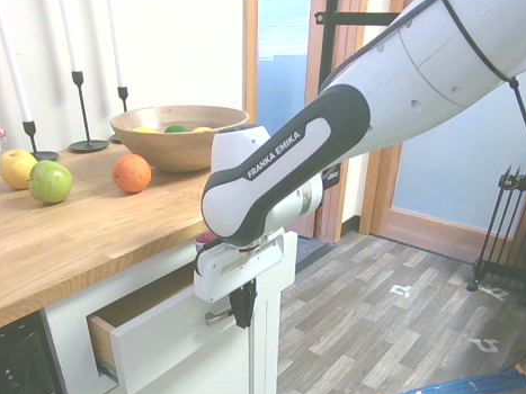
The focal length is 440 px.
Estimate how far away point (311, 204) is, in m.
0.609
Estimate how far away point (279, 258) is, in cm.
79.8
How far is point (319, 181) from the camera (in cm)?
60.8
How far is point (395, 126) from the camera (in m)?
0.431
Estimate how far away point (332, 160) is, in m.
0.456
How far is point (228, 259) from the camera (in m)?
0.695
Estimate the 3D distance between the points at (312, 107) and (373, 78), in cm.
6.2
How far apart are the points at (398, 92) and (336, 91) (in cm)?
5.7
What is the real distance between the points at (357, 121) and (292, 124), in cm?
7.1
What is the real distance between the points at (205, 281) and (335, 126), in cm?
32.4
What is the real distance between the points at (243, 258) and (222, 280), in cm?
5.7
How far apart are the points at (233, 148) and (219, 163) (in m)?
0.034
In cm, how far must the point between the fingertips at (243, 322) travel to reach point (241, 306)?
5.0
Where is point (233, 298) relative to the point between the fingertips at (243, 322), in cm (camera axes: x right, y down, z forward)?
-1.9, -4.6, -3.6
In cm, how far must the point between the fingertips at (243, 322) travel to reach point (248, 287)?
7.7
